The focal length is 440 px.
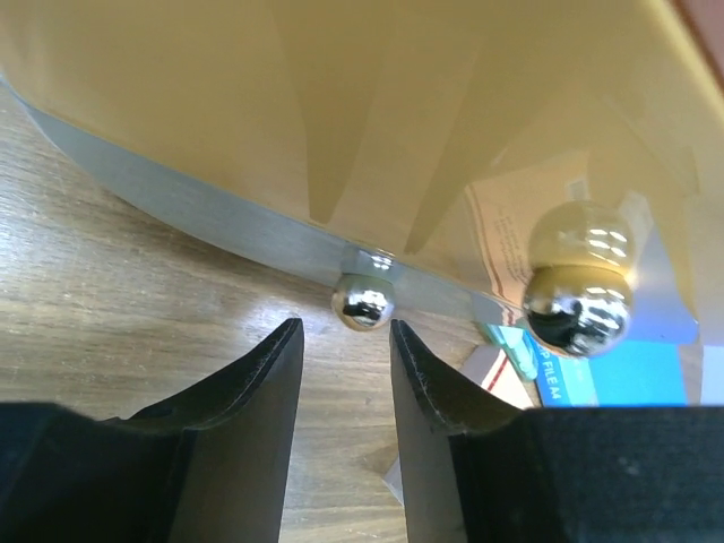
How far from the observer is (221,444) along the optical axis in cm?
6.6

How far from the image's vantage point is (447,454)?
4.9 cm

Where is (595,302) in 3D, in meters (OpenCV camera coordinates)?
(0.048, 0.005, 0.091)

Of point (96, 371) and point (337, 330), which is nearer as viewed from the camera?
point (96, 371)

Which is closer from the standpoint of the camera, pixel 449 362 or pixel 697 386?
pixel 449 362

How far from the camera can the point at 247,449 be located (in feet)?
0.263

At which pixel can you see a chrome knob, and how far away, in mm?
[362,303], 148 mm

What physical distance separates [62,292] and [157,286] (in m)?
0.031

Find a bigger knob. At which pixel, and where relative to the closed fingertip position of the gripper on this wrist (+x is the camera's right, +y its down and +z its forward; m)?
(577, 306), offset (0.051, -0.013, -0.057)

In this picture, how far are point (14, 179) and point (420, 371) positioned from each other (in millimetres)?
149

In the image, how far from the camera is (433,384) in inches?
3.57

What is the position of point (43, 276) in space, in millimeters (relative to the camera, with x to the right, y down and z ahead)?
(-111, 0, 152)

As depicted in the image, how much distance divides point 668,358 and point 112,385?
515mm

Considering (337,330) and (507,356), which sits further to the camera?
(507,356)

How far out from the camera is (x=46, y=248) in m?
0.152

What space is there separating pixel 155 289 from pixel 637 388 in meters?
0.424

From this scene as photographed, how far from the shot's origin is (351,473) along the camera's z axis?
22.7cm

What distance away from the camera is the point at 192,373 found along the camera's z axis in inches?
7.12

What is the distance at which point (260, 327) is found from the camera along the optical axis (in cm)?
19.9
